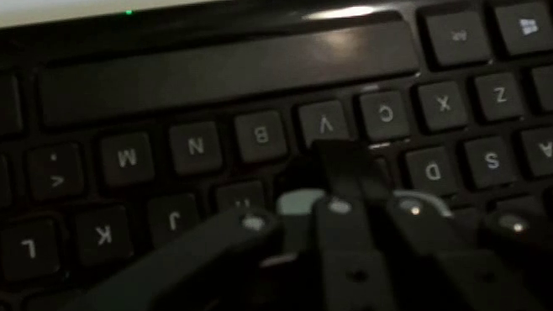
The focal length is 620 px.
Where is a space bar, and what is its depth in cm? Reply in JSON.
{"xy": [93, 92], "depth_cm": 17.4}
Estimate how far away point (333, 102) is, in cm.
18.2
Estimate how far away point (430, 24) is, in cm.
19.2
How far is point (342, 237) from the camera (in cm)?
11.6
